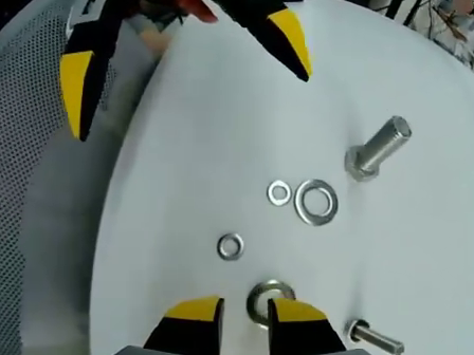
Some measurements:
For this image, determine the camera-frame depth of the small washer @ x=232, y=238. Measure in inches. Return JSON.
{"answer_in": 6.3}
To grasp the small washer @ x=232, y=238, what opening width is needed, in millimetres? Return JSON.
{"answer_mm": 19}
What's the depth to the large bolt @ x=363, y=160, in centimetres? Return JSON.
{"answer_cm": 15.3}
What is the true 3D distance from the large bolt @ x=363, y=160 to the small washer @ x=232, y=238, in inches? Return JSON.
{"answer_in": 4.6}
